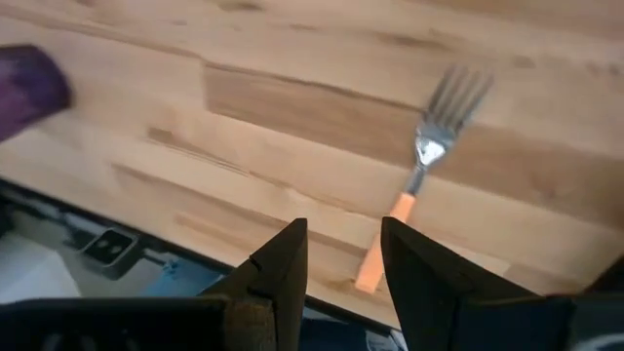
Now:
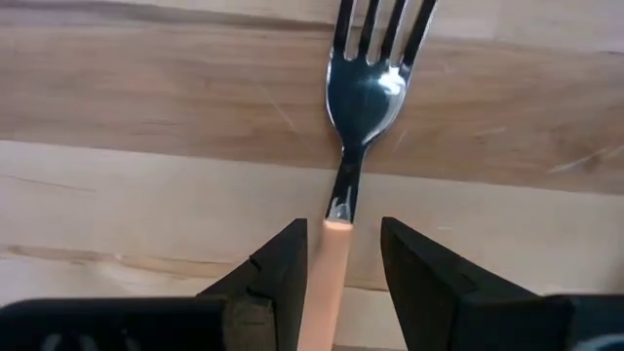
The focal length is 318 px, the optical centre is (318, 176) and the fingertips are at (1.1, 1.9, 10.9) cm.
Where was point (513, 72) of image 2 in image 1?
[513, 142]
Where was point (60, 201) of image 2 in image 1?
[280, 156]
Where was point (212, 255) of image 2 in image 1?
[344, 197]
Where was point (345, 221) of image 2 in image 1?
[412, 195]
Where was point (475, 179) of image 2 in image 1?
[484, 190]
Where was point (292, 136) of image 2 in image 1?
[395, 151]
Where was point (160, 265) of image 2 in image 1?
[318, 196]
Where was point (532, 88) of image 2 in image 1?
[522, 151]
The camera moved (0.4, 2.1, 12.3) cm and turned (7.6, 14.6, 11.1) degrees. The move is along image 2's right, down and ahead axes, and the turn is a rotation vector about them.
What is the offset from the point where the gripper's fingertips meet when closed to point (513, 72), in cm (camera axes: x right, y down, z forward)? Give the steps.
In image 1: (513, 142)
Lens distortion: small
Without the rotation = (513, 142) rotated by (-7.6, -14.6, -11.1) degrees = (409, 160)
Disparity in x = 409 − 513 = -104 px
Pixels from centre = 409 − 318 = 91 px
Depth = (focal length × move right − pixels from centre × move ahead) ÷ disparity = (318 × 0.4 − 91 × 12.3) ÷ (-104) = (127.2 − 1119.3) ÷ (-104) = -992.1 ÷ (-104) = 9.5 cm
Right of the camera = (x − centre x) × depth ÷ focal length = (513 − 318) × 9.5 ÷ 318 = 5.8 cm
Down from the camera = (y − centre y) × depth ÷ focal length = (72 − 176) × 9.5 ÷ 318 = -3.1 cm
From the fingertips = (right, down, depth) − fingertips = (5.8, -3.1, 9.5) − (1.1, 1.9, 10.9) = (4.7, -5.0, -1.4) cm
Is that point where the fingertips would close? no
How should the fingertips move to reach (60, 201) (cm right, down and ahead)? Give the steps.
In image 1: (280, 156)
Lens distortion: small
Without the rotation = (280, 156) rotated by (-7.6, -14.6, -11.1) degrees = (194, 215)
Disparity in x = 194 − 60 = 134 px
Pixels from centre = 194 − 318 = -124 px
Depth = (focal length × move right − pixels from centre × move ahead) ÷ disparity = (318 × 0.4 − (-124) × 12.3) ÷ 134 = (127.2 − (-1525.2)) ÷ 134 = 1652.4 ÷ 134 = 12.3 cm
Right of the camera = (x − centre x) × depth ÷ focal length = (60 − 318) × 12.3 ÷ 318 = -10.0 cm
Down from the camera = (y − centre y) × depth ÷ focal length = (201 − 176) × 12.3 ÷ 318 = 1.0 cm
From the fingertips = (right, down, depth) − fingertips = (-10.0, 1.0, 12.3) − (1.1, 1.9, 10.9) = (-11.1, -0.9, 1.4) cm
Is that point where the fingertips would close? no
